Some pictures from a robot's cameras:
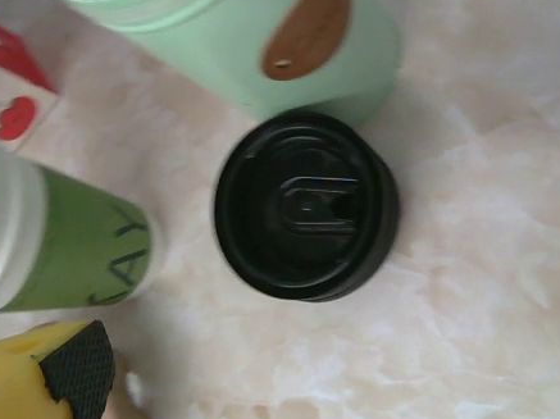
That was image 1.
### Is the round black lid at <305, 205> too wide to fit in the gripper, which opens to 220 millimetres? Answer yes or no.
No.

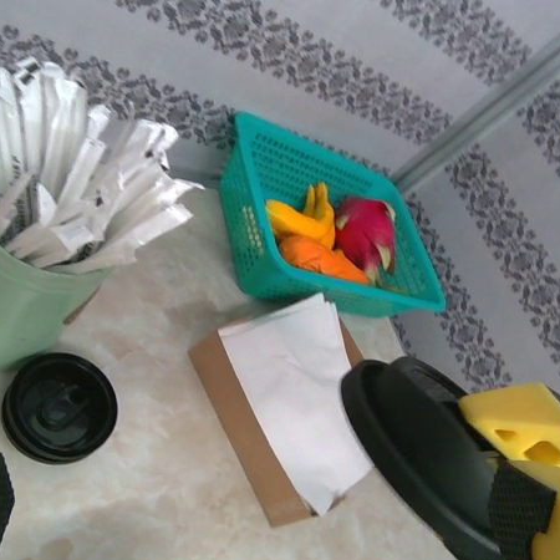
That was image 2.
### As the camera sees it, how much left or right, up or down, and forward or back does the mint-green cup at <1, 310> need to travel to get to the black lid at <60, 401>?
Right by 13 millimetres, then down by 78 millimetres, then forward by 72 millimetres.

